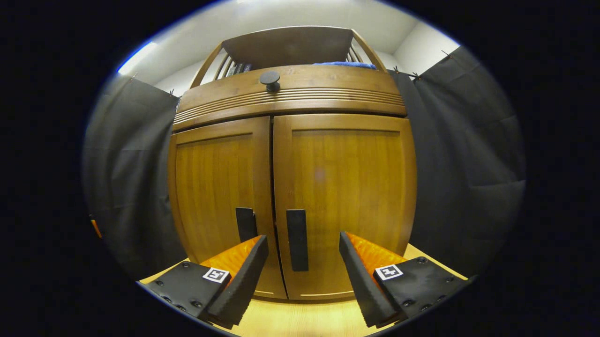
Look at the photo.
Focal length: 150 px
Measured from the camera, the spot at <293, 150> is 26.4 centimetres away.
Measured from the camera, the spot at <284, 157> is 26.5 centimetres away.
The range offset of the spot at <297, 136> beyond the spot at <374, 277> is 20.0 centimetres.
The range from the camera to the spot at <183, 148> is 27.5 centimetres.
The z-distance from the camera to the spot at <370, 264> is 8.0 centimetres.
